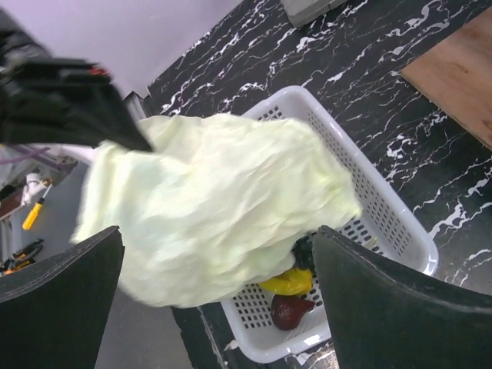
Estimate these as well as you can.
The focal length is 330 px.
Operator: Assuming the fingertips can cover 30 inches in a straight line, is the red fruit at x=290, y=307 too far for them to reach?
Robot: no
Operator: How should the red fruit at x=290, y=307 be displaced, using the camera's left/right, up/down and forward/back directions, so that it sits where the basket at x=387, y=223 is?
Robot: right: 4.8 inches, then up: 4.8 inches, then back: 1.4 inches
